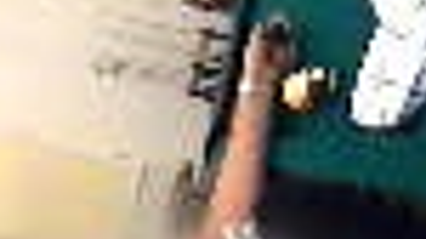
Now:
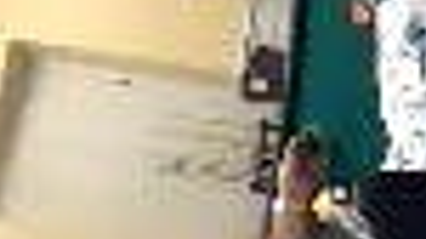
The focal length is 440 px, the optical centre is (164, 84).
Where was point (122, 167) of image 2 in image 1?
[63, 68]
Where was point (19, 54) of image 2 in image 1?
out of view
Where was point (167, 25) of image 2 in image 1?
out of view
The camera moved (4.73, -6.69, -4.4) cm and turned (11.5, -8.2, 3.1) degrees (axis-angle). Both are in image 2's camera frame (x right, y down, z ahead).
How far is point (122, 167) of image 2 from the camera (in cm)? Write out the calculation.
In image 1: (63, 68)
Lens distortion: small
Corrected for the turn = (63, 68) rotated by (-11.5, 8.2, -3.1) degrees = (129, 160)
Disparity in x = 129 - 122 = 7 px, too small to triangulate
Depth: about 319.3 cm
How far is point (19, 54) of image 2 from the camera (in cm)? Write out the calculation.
In image 1: out of view, so can't triangulate
Depth: about 375.4 cm
